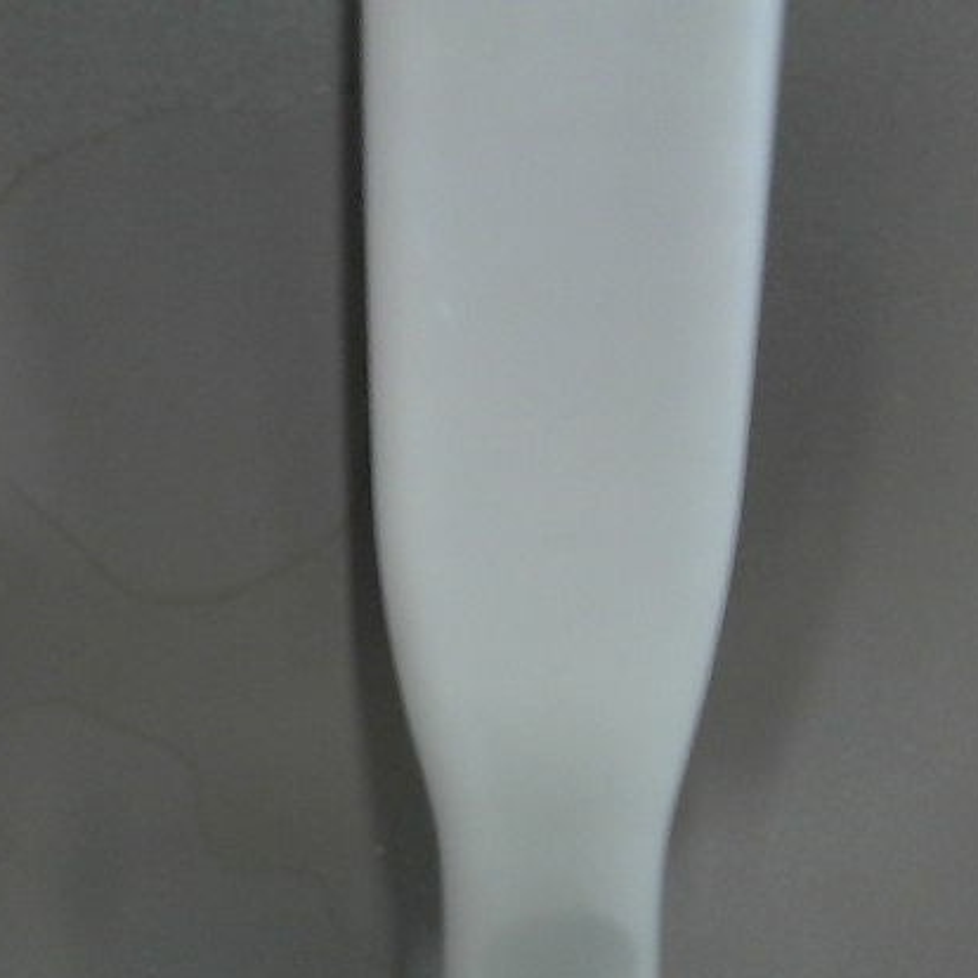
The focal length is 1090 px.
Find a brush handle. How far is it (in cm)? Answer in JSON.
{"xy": [570, 152], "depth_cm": 10.3}
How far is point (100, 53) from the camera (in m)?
0.146
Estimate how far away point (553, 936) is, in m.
0.126
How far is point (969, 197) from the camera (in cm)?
15.9
